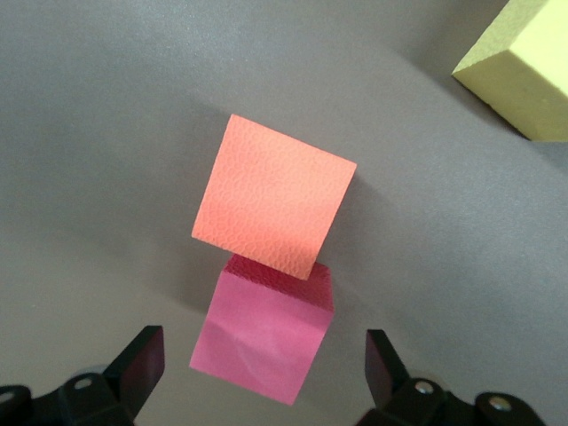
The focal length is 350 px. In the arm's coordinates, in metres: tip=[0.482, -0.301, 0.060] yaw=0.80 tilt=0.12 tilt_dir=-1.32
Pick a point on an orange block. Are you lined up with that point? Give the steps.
Orange block: at (275, 191)
Where the gripper would land: (267, 336)
Error right in the picture ≈ 0.007 m
Error up in the picture ≈ 0.073 m
Picture right, in the arm's axes = (cos(yaw), sin(yaw)) = (cos(0.80), sin(0.80)) = (0.697, 0.717)
Picture up, in the arm's axes = (-sin(yaw), cos(yaw)) = (-0.717, 0.697)
Move = error right × picture right + error up × picture up = 0.007 × (0.697, 0.717) + 0.073 × (-0.717, 0.697) = (-0.047, 0.056) m
New position = tip + move = (0.482, -0.301) + (-0.047, 0.056) = (0.435, -0.245) m
Length of the move = √((-0.047)² + 0.056²) = 0.073 m
Lined up (within 0.02 m)? 0.073 ≥ 0.02, so no
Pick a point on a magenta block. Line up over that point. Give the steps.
Magenta block: at (269, 317)
Where the gripper would land: (267, 336)
Error right in the picture ≈ 0.001 m
Error up in the picture ≈ 0.011 m
Picture right, in the arm's axes = (cos(yaw), sin(yaw)) = (cos(0.80), sin(0.80)) = (0.697, 0.717)
Picture up, in the arm's axes = (-sin(yaw), cos(yaw)) = (-0.717, 0.697)
Move = error right × picture right + error up × picture up = 0.001 × (0.697, 0.717) + 0.011 × (-0.717, 0.697) = (-0.007, 0.008) m
New position = tip + move = (0.482, -0.301) + (-0.007, 0.008) = (0.475, -0.293) m
Length of the move = √((-0.007)² + 0.008²) = 0.011 m
Lined up to begin with (within 0.02 m)? 0.011 < 0.02, so yes
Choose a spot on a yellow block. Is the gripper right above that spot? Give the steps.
Yellow block: at (516, 67)
Where the gripper would land: (267, 336)
Error right in the picture ≈ 0.111 m
Error up in the picture ≈ 0.125 m
Picture right, in the arm's axes = (cos(yaw), sin(yaw)) = (cos(0.80), sin(0.80)) = (0.697, 0.717)
Picture up, in the arm's axes = (-sin(yaw), cos(yaw)) = (-0.717, 0.697)
Move = error right × picture right + error up × picture up = 0.111 × (0.697, 0.717) + 0.125 × (-0.717, 0.697) = (-0.012, 0.167) m
New position = tip + move = (0.482, -0.301) + (-0.012, 0.167) = (0.470, -0.134) m
Length of the move = √((-0.012)² + 0.167²) = 0.167 m
Lined up (within 0.02 m)? 0.167 ≥ 0.02, so no
